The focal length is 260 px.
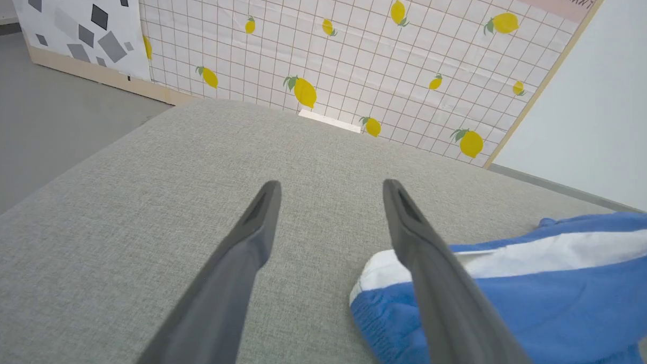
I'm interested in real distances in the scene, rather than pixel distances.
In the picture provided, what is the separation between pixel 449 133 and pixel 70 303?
0.94 meters

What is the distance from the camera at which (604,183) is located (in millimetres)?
1058

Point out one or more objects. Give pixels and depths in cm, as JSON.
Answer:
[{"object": "lemon-patterned panel", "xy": [354, 57], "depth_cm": 76.1}, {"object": "garment", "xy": [541, 302], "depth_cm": 15.6}]

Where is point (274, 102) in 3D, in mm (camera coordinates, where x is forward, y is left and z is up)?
(885, 168, 278)

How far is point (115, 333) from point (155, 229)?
0.241 ft

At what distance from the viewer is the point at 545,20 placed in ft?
2.07

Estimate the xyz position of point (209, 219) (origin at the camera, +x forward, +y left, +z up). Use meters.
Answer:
(0.210, 0.093, -0.029)

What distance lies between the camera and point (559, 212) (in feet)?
1.12

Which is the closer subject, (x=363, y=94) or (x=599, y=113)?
(x=363, y=94)

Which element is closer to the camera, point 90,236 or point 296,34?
point 90,236

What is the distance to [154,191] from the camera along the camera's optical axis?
223mm

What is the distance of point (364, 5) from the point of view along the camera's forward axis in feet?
2.22

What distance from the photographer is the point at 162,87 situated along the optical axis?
92.9 cm

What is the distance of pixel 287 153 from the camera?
301 mm

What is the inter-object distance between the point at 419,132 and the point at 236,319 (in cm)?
89.9

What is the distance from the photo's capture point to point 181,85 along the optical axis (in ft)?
3.00

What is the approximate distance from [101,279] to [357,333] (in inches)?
6.51

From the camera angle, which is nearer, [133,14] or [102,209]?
[102,209]
